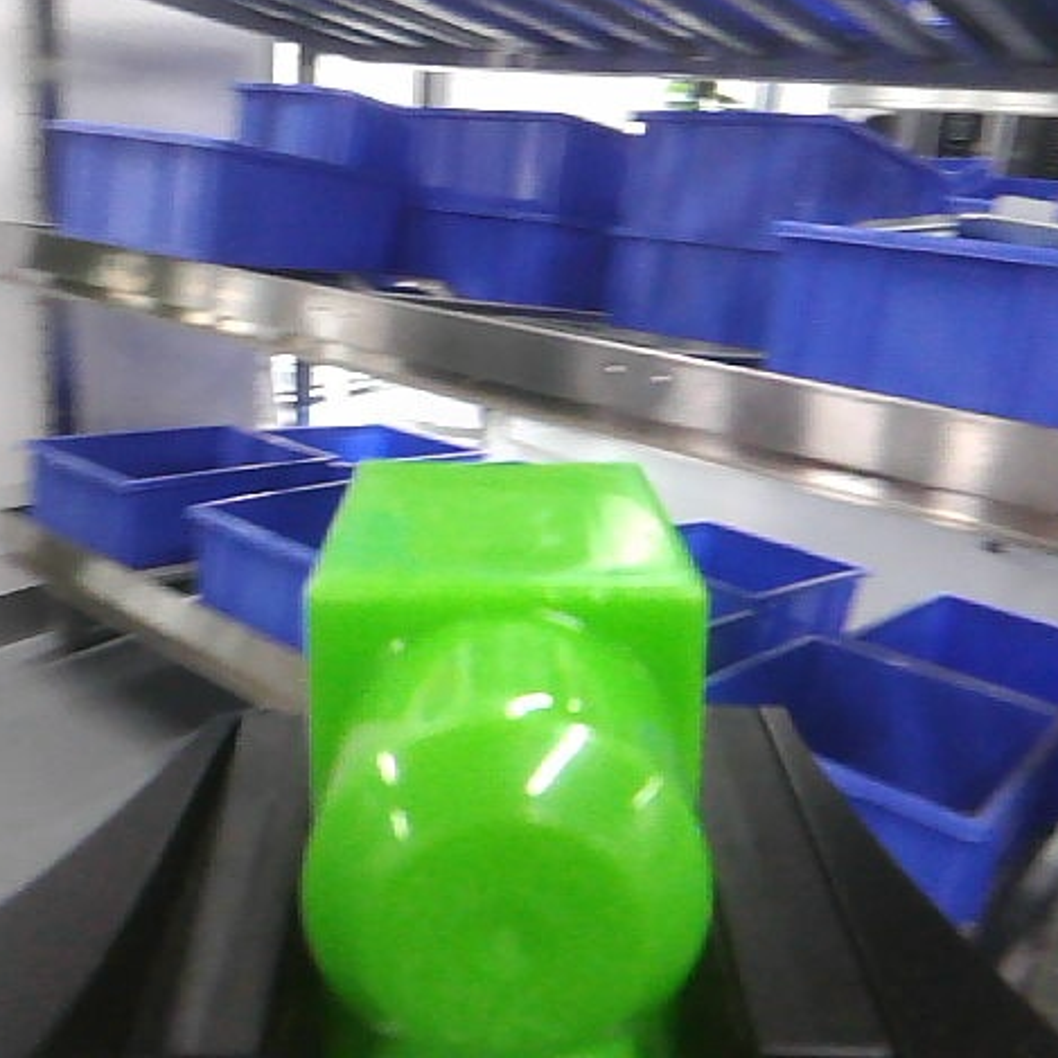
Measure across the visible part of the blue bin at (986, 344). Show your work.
Actual size ~ 14.6 cm
Edge pixels: (978, 412), (999, 244)
Apparent size = sqrt((999 - 978)**2 + (412 - 244)**2) = 169 px
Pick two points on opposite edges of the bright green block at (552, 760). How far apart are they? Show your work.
Actual size ~ 3.1 cm
Edge pixels: (311, 758), (697, 762)
Apparent size = sqrt((697 - 311)**2 + (762 - 758)**2) = 386 px
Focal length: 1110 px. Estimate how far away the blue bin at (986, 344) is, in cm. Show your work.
Depth = focal length * actual size / apparent size = 1110 * 14.6 / 169 = 95.9 cm
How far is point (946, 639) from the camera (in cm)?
209.8
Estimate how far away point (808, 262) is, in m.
1.05
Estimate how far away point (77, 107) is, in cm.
223.8
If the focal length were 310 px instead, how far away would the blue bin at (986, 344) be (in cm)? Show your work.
Depth = focal length * actual size / apparent size = 310 * 14.6 / 169 = 26.8 cm
